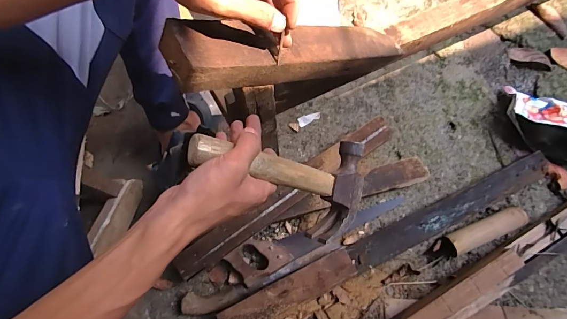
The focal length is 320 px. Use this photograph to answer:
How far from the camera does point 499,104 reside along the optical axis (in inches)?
33.00

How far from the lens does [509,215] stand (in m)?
0.714

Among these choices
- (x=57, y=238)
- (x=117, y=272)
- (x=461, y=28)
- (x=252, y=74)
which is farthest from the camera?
(x=461, y=28)

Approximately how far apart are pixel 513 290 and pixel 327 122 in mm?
549

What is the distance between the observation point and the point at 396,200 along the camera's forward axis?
74.7 centimetres

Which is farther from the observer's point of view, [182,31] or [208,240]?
[208,240]

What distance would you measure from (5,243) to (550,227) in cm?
94.2

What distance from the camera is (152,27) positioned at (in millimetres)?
521

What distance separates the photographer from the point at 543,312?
659 millimetres

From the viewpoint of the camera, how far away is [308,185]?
1.159 feet

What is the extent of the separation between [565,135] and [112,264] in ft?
3.316

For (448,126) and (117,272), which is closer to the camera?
(117,272)

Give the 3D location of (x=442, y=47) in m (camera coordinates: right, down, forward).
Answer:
(0.433, -0.304, 0.883)

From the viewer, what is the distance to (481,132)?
0.805m

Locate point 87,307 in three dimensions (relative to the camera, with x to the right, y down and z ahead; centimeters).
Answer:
(-14.5, 10.9, 23.8)

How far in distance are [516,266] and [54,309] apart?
0.762 metres

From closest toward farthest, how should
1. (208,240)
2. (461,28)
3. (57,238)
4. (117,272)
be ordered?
(117,272) → (57,238) → (461,28) → (208,240)

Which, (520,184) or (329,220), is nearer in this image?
(329,220)

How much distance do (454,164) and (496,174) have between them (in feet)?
0.289

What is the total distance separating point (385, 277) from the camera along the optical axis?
0.707 m

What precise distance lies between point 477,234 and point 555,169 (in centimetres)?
28.4

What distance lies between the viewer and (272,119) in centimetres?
46.2

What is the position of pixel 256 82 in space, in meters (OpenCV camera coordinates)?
(-0.030, -0.084, 0.355)
